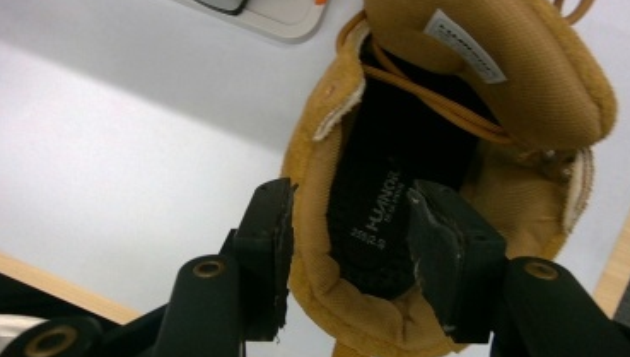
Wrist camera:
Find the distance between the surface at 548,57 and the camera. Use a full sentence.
Seen from the camera, the surface at 548,57 lies at a depth of 0.100 metres.

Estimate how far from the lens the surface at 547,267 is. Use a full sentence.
In camera coordinates, the surface at 547,267 has a depth of 0.069 metres.

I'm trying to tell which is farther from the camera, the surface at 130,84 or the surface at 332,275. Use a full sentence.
Of the surface at 130,84 and the surface at 332,275, the one sitting further away is the surface at 130,84.

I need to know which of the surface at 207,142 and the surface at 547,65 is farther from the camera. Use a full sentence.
In terms of distance to the camera, between the surface at 207,142 and the surface at 547,65 the larger belongs to the surface at 207,142.

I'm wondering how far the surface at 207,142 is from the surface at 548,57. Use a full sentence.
The actual distance between the surface at 548,57 and the surface at 207,142 is close to 0.228 metres.

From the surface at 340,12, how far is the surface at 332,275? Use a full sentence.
A straight line from the surface at 340,12 to the surface at 332,275 would be 0.203 metres long.

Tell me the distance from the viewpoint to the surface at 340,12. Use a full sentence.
The camera is separated from the surface at 340,12 by 0.267 metres.

